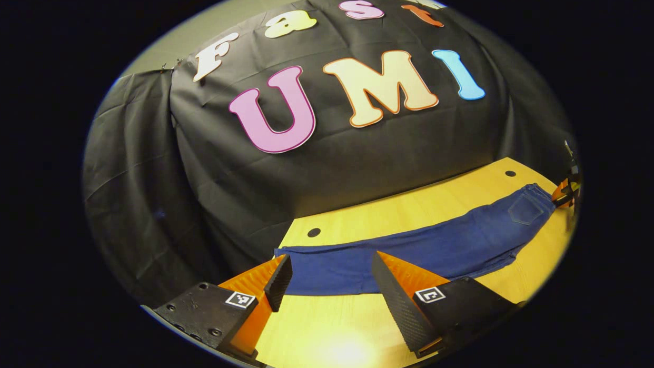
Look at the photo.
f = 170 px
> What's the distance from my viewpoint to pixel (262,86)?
49.3 centimetres
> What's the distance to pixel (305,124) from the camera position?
54.2 centimetres
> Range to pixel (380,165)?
58.4 centimetres
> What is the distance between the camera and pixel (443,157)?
53.9 centimetres
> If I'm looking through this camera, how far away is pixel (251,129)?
56.2 centimetres
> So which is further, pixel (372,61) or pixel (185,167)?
pixel (185,167)
